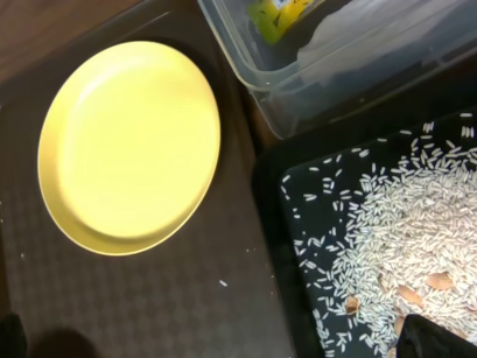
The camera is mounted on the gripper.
Give the lateral move that would center the gripper on the yellow plate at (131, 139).
A. 0.069 m right
B. 0.069 m left
B. 0.069 m left
Give the lateral move that would center the gripper on the black tray at (400, 114).
A. 0.129 m left
B. 0.129 m right
B. 0.129 m right
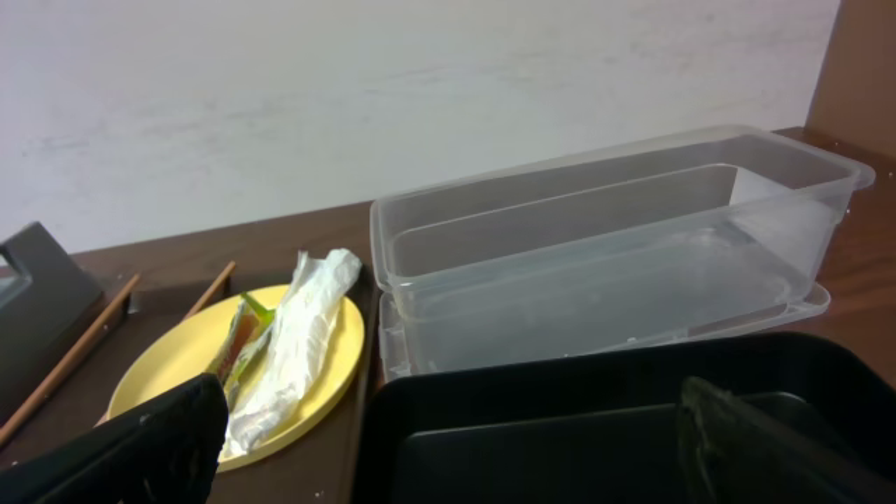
Give the lateral move that would center the gripper on the black tray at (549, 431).
A. 0.061 m left
B. 0.061 m right
B. 0.061 m right
Give the lateral move that would center the gripper on the yellow plate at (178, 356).
A. 0.218 m left
B. 0.218 m right
A. 0.218 m left
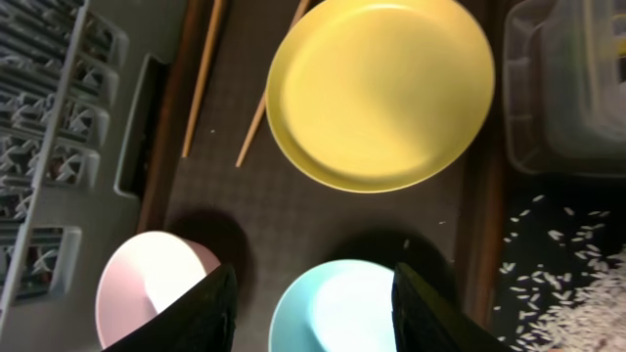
Give the lateral move that would center the gripper on the yellow plate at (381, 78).
A. 0.060 m right
B. 0.060 m left
A. 0.060 m right
Give the lateral move that would center the gripper on the light blue bowl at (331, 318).
0.016 m right
